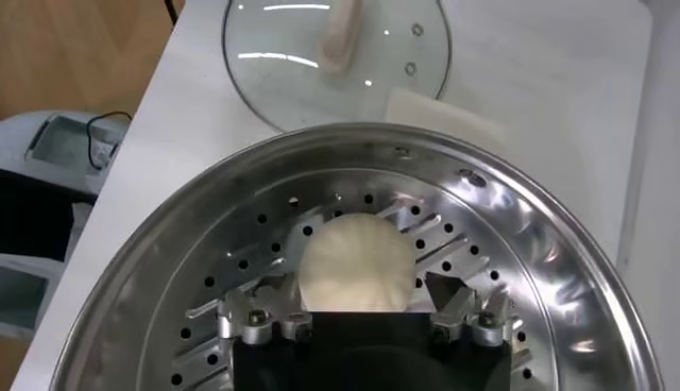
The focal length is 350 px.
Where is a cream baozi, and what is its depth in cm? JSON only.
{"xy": [356, 266], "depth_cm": 20.3}
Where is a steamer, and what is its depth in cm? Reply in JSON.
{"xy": [553, 277], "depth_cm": 21.3}
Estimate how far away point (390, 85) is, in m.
0.43
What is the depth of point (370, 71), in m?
0.43
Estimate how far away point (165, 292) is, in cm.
22.2
